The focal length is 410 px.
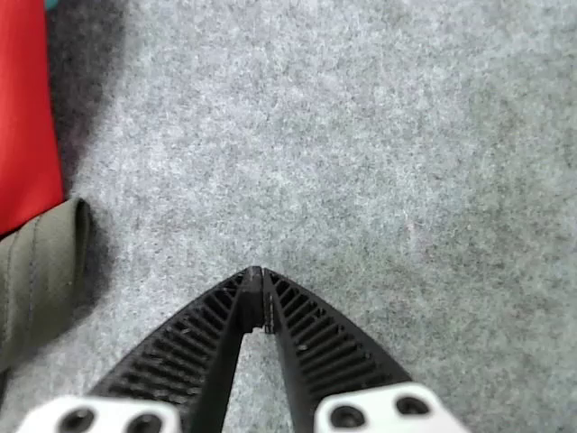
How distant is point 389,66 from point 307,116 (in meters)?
0.031

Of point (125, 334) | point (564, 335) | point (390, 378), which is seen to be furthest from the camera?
point (125, 334)

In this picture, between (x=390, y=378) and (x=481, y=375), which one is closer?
(x=390, y=378)

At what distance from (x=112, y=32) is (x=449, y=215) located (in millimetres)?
136

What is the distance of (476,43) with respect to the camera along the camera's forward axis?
0.429 ft

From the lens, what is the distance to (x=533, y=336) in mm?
121

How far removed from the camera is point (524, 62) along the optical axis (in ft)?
0.420

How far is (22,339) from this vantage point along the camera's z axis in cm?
13.8

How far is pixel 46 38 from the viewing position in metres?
0.143

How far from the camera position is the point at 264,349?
0.438 ft

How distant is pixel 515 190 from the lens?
0.126 metres

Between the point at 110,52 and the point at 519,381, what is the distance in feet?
0.575

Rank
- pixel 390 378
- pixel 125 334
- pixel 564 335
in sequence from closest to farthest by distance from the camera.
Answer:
1. pixel 390 378
2. pixel 564 335
3. pixel 125 334

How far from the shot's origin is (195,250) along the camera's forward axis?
141mm

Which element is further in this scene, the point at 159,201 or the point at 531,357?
the point at 159,201

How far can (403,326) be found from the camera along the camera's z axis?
128 millimetres

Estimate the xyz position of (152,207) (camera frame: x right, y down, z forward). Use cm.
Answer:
(-4.4, -0.2, 14.5)

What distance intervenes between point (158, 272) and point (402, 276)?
0.082 meters

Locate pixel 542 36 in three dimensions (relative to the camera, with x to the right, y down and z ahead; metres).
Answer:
(0.083, -0.055, 0.128)

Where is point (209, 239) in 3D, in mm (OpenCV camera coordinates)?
(-24, 9, 140)

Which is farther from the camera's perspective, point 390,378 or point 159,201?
point 159,201

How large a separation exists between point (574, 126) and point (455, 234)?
0.158ft

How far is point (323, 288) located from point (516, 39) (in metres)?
0.099
